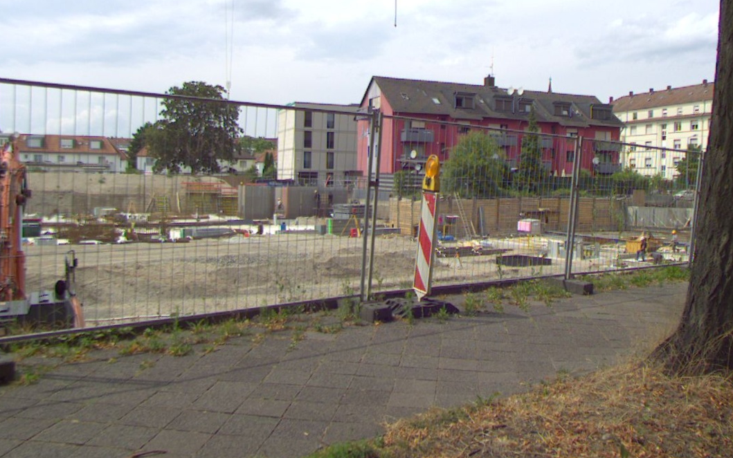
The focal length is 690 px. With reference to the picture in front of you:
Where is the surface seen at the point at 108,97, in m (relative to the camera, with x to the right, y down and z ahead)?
(-1.96, -0.96, 5.23)

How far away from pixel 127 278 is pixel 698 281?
24.5 m

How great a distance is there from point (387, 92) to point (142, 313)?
191ft

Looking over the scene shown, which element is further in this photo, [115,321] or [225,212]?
[225,212]

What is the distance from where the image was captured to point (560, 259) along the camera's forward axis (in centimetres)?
4316

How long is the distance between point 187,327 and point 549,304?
15.4 meters

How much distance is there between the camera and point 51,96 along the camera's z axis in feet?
15.9

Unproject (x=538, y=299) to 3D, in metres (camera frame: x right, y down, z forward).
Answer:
(2.04, 0.80, 8.12)

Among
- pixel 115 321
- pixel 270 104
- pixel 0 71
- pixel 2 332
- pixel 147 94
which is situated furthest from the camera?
pixel 115 321

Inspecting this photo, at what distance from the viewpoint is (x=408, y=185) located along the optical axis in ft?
212

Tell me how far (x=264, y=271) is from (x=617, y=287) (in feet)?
74.7

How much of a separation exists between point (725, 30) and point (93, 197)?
81.6 metres

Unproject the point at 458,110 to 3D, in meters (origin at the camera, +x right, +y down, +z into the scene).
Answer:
(10.58, -13.18, 78.28)

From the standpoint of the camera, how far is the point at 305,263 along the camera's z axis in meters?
32.1

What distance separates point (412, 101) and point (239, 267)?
50.9 m

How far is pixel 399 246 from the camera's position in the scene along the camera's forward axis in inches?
1428

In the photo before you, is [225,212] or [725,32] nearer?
[725,32]

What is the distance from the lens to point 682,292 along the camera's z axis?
499 cm

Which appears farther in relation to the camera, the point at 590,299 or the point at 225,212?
the point at 225,212

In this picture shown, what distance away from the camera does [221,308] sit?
24216 millimetres

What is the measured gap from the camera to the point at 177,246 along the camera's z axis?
111 feet

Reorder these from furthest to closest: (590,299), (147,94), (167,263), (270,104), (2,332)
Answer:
(167,263) → (2,332) → (590,299) → (270,104) → (147,94)

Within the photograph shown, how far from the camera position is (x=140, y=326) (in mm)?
21190
